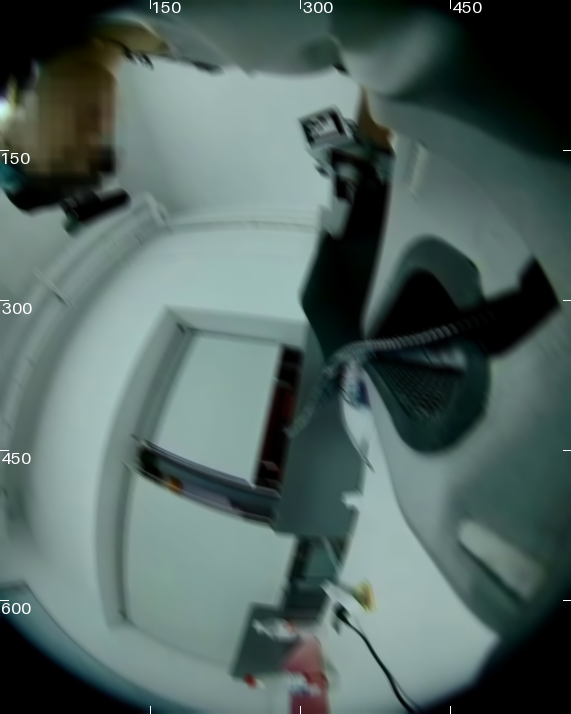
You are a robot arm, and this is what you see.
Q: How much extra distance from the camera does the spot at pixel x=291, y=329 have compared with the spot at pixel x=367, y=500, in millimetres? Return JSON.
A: {"answer_mm": 436}
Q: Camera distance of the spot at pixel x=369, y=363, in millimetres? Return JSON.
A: {"answer_mm": 99}
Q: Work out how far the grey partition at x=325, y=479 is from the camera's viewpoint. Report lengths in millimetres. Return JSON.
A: {"answer_mm": 414}
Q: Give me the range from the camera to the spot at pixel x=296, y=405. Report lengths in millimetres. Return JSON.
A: {"answer_mm": 501}
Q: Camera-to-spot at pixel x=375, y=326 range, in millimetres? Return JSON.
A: {"answer_mm": 91}
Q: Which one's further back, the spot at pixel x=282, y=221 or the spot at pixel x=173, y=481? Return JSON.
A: {"answer": "spot at pixel x=282, y=221"}
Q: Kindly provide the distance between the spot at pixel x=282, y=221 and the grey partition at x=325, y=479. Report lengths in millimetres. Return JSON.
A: {"answer_mm": 1738}
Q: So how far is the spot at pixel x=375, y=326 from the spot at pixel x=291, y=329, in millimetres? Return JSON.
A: {"answer_mm": 712}
